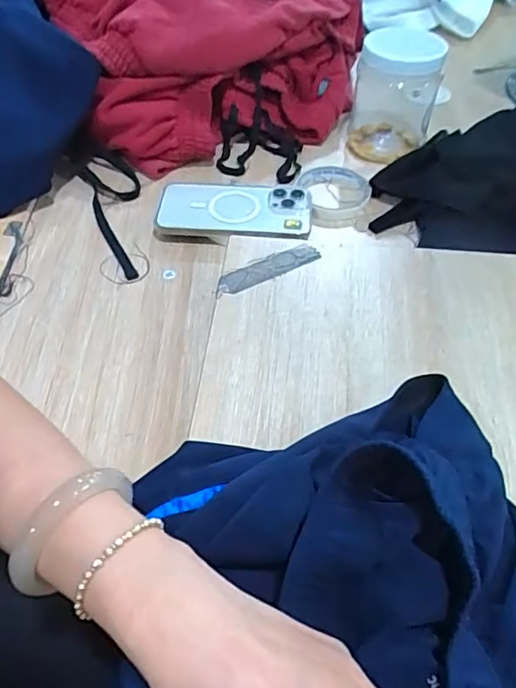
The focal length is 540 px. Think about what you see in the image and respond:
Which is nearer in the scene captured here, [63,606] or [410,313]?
[63,606]

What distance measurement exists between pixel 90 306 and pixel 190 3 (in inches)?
14.18

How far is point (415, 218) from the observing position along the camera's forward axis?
595 millimetres

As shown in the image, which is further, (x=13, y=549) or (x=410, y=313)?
(x=410, y=313)

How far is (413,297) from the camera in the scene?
0.469 m

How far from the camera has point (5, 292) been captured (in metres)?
0.521

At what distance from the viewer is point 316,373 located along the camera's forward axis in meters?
0.417

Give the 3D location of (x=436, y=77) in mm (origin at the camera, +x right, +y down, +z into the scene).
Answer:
(198, -296, 612)

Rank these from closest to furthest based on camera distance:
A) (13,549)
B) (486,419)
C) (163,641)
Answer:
(163,641), (13,549), (486,419)

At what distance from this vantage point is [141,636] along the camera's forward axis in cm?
22.1

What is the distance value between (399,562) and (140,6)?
63.1 cm

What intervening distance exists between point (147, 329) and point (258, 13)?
40.6 cm

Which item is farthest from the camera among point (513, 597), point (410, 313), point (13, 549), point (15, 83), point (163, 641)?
point (15, 83)

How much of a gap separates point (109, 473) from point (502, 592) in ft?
0.724

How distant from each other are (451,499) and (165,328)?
29.2cm

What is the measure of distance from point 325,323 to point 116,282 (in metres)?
0.220

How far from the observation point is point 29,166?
0.554 m

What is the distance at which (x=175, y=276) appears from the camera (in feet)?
1.779

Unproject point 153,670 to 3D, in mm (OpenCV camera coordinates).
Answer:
(-43, 133, 219)

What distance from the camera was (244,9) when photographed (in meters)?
0.629

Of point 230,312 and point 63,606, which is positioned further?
point 230,312

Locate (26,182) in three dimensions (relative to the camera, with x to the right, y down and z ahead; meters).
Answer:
(-0.243, -0.169, 0.566)

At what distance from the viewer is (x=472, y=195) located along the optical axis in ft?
1.951
